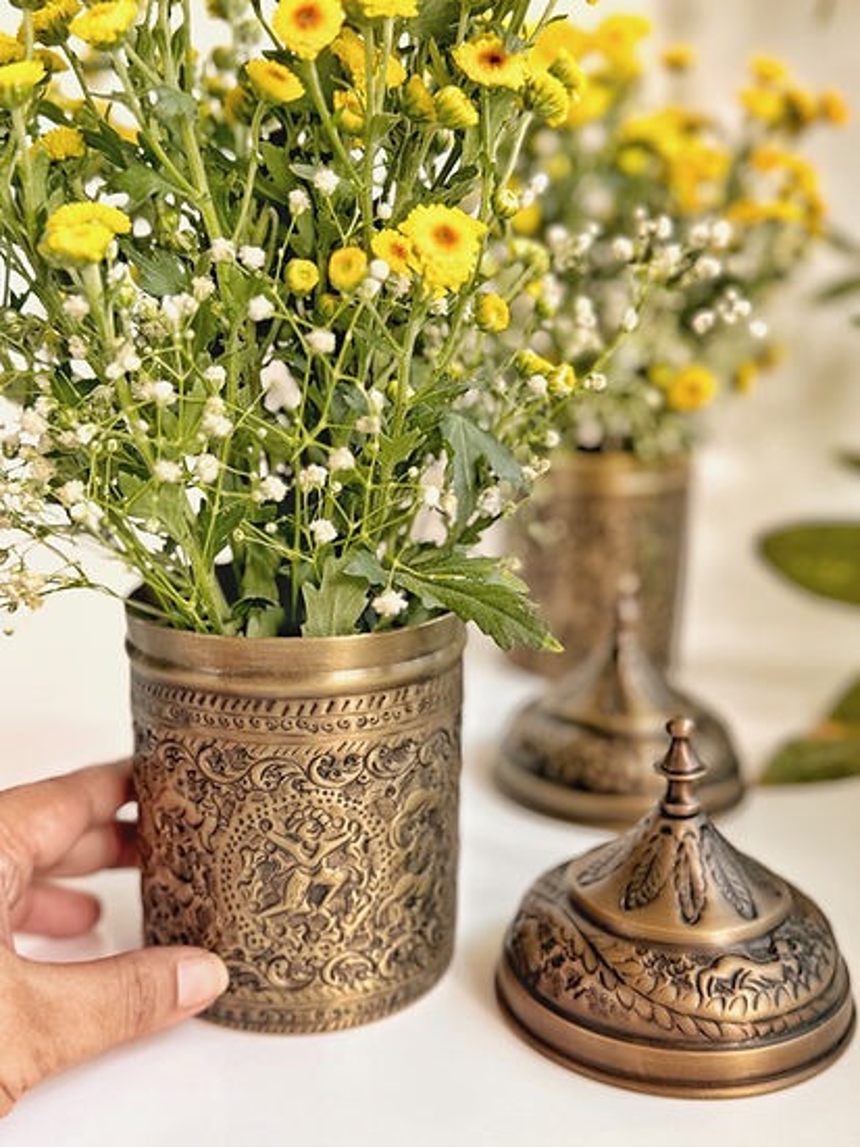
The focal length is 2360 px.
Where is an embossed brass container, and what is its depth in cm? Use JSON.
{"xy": [302, 814], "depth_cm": 63.0}
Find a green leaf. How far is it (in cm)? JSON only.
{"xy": [479, 598], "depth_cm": 61.9}
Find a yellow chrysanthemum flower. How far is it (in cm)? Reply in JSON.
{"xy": [82, 232], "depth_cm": 55.4}
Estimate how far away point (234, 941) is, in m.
0.644
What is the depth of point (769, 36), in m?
1.080
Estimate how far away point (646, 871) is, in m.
0.643
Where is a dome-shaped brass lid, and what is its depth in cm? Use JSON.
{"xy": [677, 960], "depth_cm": 62.9}
